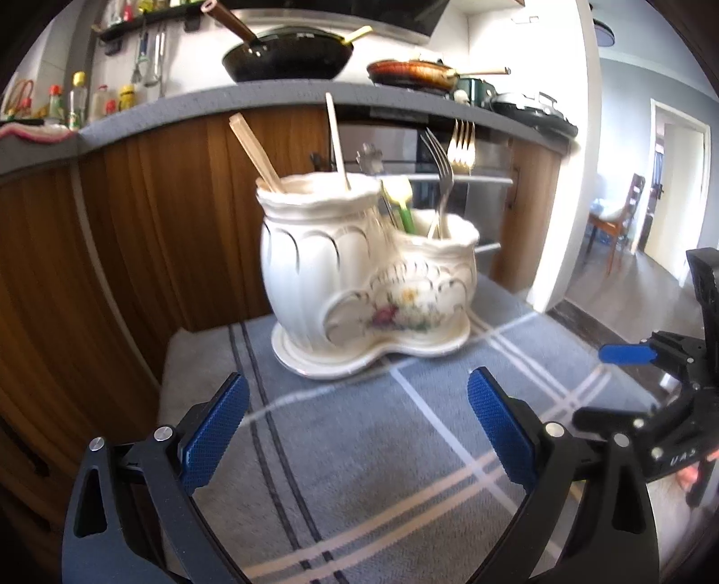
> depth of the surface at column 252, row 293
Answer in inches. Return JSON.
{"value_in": 20.9}
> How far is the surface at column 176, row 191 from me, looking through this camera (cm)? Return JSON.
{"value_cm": 36.3}
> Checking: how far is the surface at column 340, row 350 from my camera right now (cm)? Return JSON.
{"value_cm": 21.0}
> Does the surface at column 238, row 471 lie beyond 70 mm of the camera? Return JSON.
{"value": true}
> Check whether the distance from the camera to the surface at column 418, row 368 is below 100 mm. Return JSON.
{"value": false}
